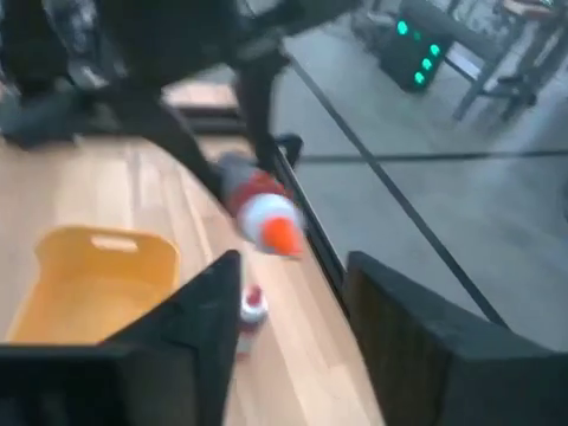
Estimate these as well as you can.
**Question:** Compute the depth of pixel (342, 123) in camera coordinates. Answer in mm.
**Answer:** Close to 2685 millimetres.

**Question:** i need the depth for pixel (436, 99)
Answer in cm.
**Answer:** Depth: 335.6 centimetres.

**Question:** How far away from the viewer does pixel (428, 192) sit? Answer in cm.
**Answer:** Approximately 229.9 centimetres.

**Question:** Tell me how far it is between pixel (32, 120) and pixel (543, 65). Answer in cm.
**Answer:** 401.8 centimetres

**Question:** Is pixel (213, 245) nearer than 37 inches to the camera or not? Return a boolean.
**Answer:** true

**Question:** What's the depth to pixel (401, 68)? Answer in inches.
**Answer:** About 140.5 inches from the camera.

